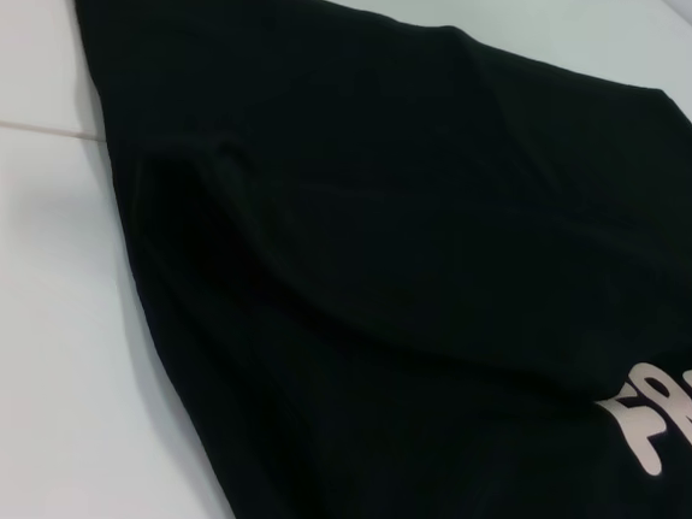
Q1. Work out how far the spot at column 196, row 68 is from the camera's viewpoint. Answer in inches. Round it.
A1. Maybe 14 inches.

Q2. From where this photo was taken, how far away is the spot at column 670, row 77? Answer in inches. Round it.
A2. I'd say 29 inches.

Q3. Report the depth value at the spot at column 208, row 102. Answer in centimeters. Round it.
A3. I'd estimate 35 centimeters.

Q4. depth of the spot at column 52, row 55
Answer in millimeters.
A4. Roughly 320 millimeters.

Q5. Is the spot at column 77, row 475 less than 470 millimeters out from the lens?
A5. yes

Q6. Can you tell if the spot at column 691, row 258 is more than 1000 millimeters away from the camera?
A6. no

